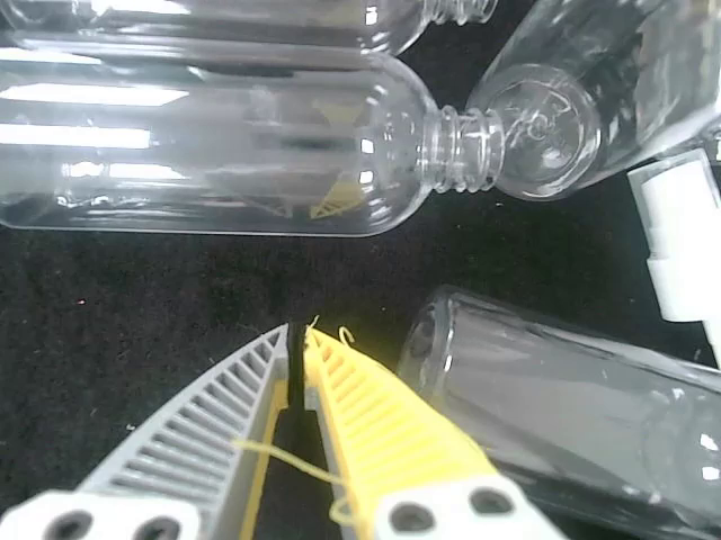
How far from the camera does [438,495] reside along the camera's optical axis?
8.6cm

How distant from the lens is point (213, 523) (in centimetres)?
8.3

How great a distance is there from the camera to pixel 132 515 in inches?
3.06

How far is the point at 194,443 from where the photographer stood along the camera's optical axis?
10.0 cm

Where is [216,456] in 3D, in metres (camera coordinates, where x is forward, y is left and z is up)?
(0.098, 0.025, -0.037)

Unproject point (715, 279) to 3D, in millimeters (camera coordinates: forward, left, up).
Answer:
(132, -95, -4)

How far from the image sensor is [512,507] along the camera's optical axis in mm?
85

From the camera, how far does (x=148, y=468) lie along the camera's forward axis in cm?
9.4

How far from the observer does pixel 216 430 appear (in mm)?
104

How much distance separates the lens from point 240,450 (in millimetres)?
100

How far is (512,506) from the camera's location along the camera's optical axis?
0.09m
